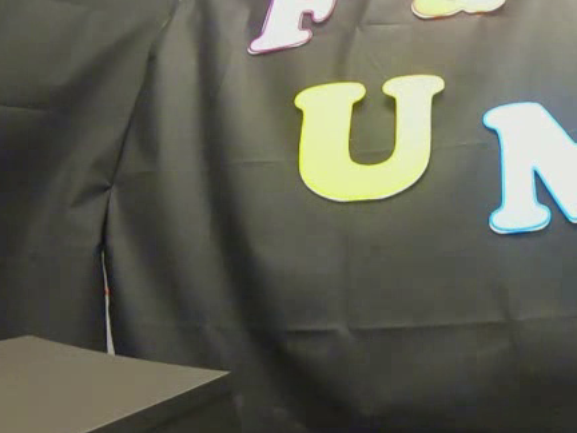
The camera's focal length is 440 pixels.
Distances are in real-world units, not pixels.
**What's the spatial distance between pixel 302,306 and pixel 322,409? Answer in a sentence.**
Pixel 322,409 lies at a distance from pixel 302,306 of about 237 millimeters.

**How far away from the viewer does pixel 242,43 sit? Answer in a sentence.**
The z-distance from the camera to pixel 242,43 is 1106 millimeters.

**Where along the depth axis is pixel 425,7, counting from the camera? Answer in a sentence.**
Judging by eye, pixel 425,7 is 943 millimeters from the camera.

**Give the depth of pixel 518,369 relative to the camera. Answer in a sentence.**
From the viewpoint of this photo, pixel 518,369 is 631 millimeters away.

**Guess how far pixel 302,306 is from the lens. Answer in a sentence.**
The image puts pixel 302,306 at a depth of 857 millimeters.

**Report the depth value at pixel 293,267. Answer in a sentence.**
Along the camera's viewing axis, pixel 293,267 is 885 millimeters out.

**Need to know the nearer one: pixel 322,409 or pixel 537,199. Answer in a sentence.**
Looking at pixel 322,409 and pixel 537,199, the camera sits closer to pixel 537,199.

